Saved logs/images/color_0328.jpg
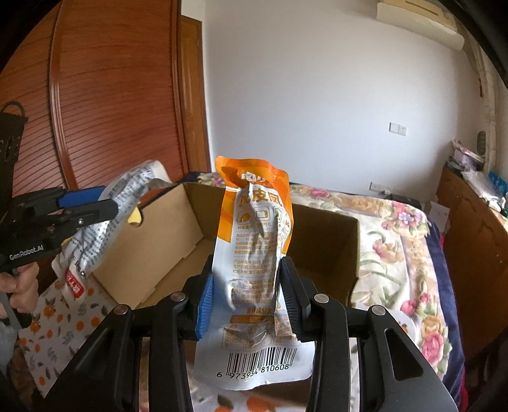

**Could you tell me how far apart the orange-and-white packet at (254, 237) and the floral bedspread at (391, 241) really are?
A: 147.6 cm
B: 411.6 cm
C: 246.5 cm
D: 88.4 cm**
D: 88.4 cm

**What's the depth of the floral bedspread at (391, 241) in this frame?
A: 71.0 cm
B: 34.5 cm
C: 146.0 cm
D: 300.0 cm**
A: 71.0 cm

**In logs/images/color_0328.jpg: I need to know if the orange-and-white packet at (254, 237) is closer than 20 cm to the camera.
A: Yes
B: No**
A: Yes

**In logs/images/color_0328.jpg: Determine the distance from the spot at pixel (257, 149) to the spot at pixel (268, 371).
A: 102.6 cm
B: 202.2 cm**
B: 202.2 cm

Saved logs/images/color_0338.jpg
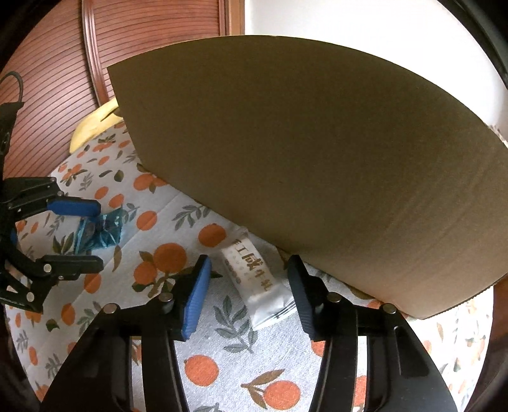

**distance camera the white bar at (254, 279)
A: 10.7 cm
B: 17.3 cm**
A: 10.7 cm

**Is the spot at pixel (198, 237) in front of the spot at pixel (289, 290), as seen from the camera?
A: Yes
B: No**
B: No

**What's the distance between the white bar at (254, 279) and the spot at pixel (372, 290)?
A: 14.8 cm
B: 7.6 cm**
B: 7.6 cm

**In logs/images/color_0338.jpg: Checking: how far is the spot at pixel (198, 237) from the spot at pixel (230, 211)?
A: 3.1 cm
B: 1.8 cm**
A: 3.1 cm

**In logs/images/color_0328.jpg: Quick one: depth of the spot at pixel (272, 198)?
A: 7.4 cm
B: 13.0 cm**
B: 13.0 cm

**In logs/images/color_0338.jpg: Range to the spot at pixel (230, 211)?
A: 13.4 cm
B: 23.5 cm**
A: 13.4 cm

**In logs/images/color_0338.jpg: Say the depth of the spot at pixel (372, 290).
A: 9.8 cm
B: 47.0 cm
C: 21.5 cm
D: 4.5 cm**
A: 9.8 cm

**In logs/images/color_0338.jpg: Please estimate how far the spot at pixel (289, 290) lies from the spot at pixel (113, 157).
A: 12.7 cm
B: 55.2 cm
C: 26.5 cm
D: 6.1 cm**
C: 26.5 cm

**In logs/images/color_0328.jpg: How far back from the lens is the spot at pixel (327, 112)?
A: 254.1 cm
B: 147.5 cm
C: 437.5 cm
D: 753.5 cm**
B: 147.5 cm

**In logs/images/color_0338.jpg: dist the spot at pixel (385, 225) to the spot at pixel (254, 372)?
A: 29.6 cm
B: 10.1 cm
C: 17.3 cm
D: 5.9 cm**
B: 10.1 cm

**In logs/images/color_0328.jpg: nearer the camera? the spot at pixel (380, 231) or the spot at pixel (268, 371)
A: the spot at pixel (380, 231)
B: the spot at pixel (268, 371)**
B: the spot at pixel (268, 371)

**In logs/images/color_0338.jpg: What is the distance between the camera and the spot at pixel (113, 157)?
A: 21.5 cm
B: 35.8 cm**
A: 21.5 cm

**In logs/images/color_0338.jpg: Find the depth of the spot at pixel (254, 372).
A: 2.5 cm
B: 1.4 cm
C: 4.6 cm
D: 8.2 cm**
D: 8.2 cm

